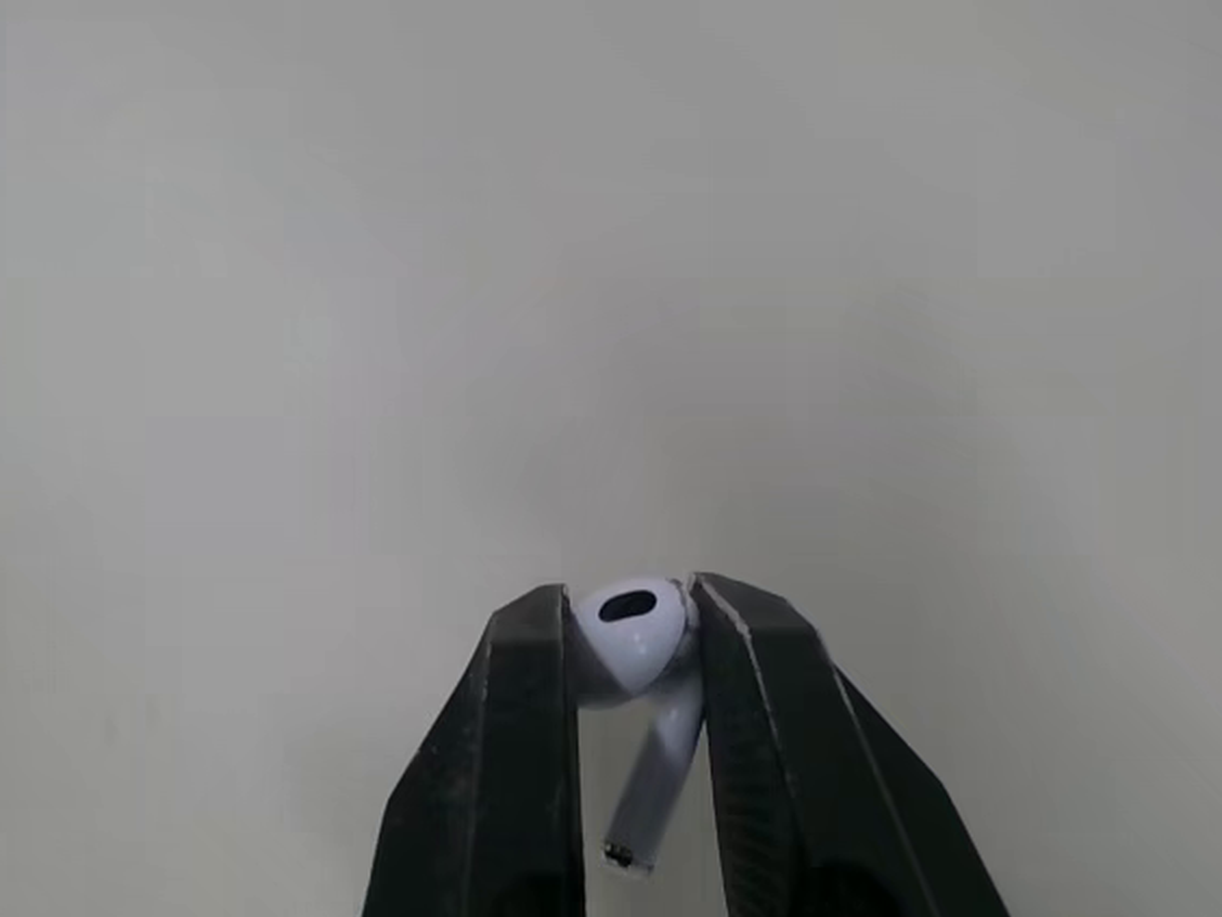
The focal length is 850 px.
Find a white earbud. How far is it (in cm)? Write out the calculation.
Pixel: (635, 623)
Edges: (630, 582), (654, 860)
Size in the image = √((654 − 630)² + (860 − 582)²) = 279 px
Physical size ≈ 3.0 cm
Distance from the camera = focal length × physical size ÷ size in the image = 850 × 3.0 ÷ 279 = 9.1 cm
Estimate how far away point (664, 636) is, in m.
0.085
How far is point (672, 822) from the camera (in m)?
0.096
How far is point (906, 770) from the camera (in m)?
0.066
